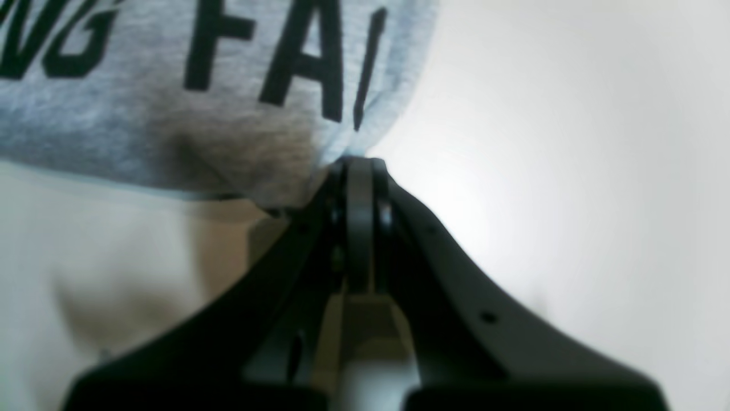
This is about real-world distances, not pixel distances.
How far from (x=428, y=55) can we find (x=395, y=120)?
27 mm

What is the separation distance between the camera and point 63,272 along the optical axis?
5.01 inches

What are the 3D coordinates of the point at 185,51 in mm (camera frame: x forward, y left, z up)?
(108, 63, 54)

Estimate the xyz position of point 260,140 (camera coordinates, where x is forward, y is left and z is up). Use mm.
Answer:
(109, 37, 23)

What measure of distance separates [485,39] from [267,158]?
0.09 m

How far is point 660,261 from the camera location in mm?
113

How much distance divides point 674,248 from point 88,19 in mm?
225

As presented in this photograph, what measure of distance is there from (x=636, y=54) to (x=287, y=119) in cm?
12.5

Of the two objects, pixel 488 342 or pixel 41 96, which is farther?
pixel 41 96

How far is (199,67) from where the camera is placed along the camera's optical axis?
0.11m

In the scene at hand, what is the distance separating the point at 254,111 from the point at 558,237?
11.8cm

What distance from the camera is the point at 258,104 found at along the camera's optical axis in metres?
0.11

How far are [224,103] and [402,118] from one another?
0.06 meters

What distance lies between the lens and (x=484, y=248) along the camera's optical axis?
117 mm

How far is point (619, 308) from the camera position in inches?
4.50

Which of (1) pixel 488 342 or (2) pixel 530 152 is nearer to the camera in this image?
(1) pixel 488 342

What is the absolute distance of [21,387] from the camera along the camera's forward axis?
5.11 inches

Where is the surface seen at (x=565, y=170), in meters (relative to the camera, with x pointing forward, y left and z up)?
(0.114, -0.073, 0.013)

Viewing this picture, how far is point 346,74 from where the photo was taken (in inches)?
4.24

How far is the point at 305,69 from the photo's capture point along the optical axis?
0.11 metres
